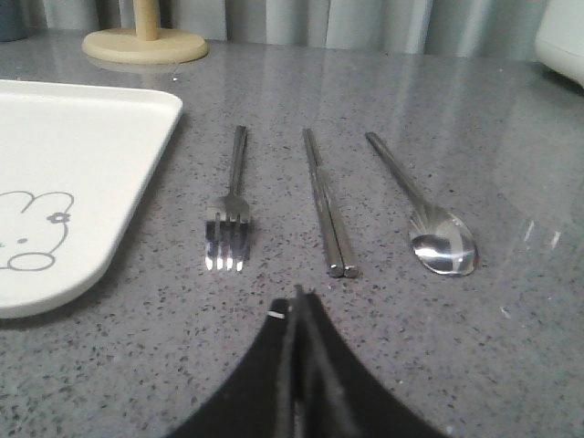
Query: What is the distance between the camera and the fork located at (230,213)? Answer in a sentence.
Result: The depth is 247 mm.
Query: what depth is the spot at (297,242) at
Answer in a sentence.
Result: I'd say 248 mm.
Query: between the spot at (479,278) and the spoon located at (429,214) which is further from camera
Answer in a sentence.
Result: I think the spoon located at (429,214).
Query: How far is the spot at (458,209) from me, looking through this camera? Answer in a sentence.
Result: It's about 291 mm away.
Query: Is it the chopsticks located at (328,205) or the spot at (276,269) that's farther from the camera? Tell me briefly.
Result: the chopsticks located at (328,205)
